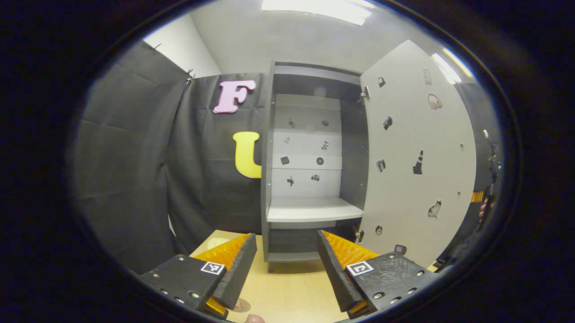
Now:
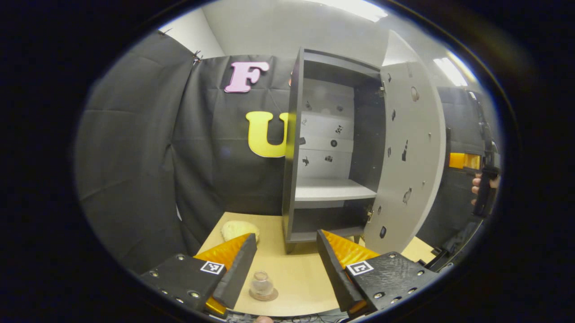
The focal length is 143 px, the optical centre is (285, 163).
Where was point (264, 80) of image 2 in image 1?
[251, 100]
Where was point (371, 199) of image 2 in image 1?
[359, 219]
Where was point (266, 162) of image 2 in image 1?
[252, 183]
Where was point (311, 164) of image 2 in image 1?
[296, 184]
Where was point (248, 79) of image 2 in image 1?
[235, 98]
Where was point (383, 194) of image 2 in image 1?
[372, 213]
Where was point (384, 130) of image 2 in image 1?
[369, 142]
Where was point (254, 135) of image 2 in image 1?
[241, 155]
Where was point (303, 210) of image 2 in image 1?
[290, 231]
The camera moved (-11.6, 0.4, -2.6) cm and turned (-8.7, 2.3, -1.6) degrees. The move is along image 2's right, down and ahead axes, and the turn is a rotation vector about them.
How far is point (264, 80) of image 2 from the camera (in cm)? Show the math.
In image 1: (251, 100)
Lens distortion: too large to triangulate
Depth by eye ≈ 84.1 cm
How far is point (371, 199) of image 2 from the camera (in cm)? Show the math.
In image 1: (359, 219)
Lens distortion: too large to triangulate
Depth by eye ≈ 54.4 cm
